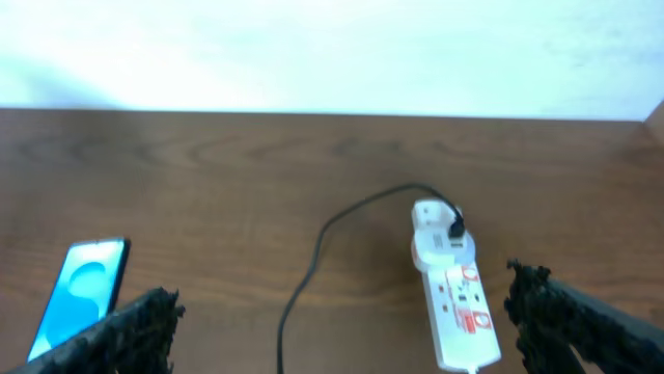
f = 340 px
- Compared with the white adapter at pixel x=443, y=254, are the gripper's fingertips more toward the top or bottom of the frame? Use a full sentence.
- The gripper's fingertips are nearer the bottom of the frame than the white adapter at pixel x=443, y=254.
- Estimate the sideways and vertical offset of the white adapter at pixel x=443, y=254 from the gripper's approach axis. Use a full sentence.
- Aligning the claw with the white adapter at pixel x=443, y=254 in gripper coordinates takes 128 mm to the right and 157 mm down.
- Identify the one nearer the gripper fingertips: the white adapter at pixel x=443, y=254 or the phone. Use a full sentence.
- Checking the white adapter against the phone, the one nearer my gripper is the white adapter.
